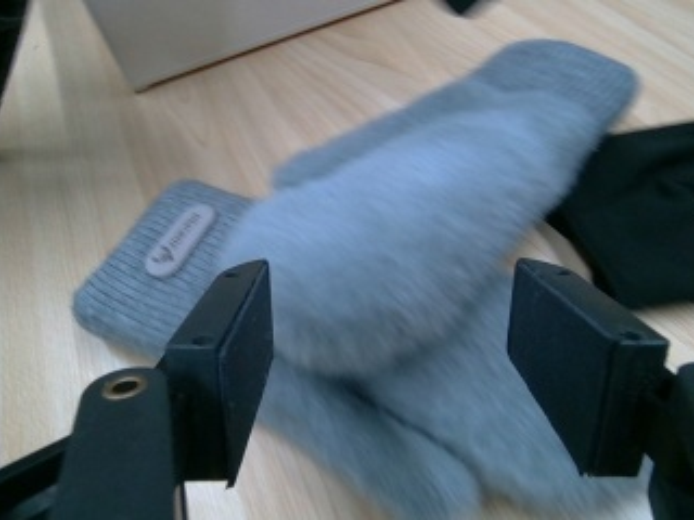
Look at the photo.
<question>From the camera's viewpoint, is pixel x=415, y=462 closer in than the white open box seen at x=217, y=27?</question>
<answer>Yes</answer>
<question>Find out if pixel x=55, y=115 is farther than 20 cm from the camera</question>
<answer>Yes</answer>
<question>the depth at pixel x=40, y=356, in centimeters? Just the number.</question>
<answer>20.5</answer>
<question>Does the gap between the lens and pixel x=447, y=490 exceed 10 cm?</question>
<answer>Yes</answer>
